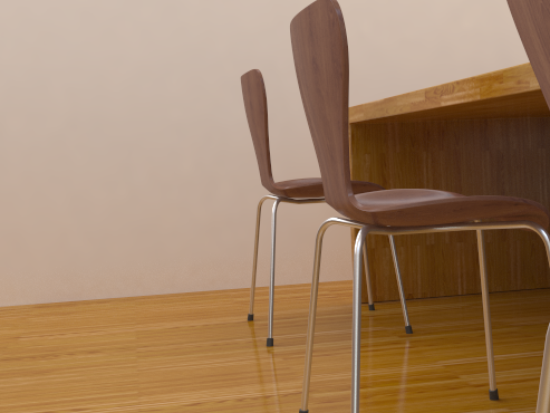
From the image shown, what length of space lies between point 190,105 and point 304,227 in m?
0.59

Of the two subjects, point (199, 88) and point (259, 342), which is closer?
point (259, 342)

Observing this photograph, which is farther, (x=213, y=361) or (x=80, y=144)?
(x=80, y=144)

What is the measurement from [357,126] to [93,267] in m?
1.10

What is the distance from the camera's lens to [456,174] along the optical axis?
10.1ft

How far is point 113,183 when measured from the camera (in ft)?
11.5

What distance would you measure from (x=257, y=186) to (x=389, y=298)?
753 millimetres

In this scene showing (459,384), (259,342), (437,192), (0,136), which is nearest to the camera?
(437,192)

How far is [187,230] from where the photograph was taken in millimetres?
3552

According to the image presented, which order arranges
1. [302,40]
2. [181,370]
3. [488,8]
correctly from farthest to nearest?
[488,8], [181,370], [302,40]

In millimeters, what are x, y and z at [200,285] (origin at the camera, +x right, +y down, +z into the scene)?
(-263, 280, 3567)

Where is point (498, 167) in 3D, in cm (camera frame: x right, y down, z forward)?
(71, -12, 310)

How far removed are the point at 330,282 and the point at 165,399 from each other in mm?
1657

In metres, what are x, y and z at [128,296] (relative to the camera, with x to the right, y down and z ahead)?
(-0.51, 0.31, 3.53)

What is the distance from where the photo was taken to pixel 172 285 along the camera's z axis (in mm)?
3553

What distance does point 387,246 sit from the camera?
3.06 metres

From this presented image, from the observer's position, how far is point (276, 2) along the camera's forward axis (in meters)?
3.56

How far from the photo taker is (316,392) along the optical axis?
1961 millimetres

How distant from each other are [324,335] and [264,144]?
0.52 m

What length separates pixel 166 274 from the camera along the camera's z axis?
3.55 meters

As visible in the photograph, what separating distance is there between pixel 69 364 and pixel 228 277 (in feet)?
4.01

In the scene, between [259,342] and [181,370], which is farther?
[259,342]

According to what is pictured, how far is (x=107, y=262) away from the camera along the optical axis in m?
3.52
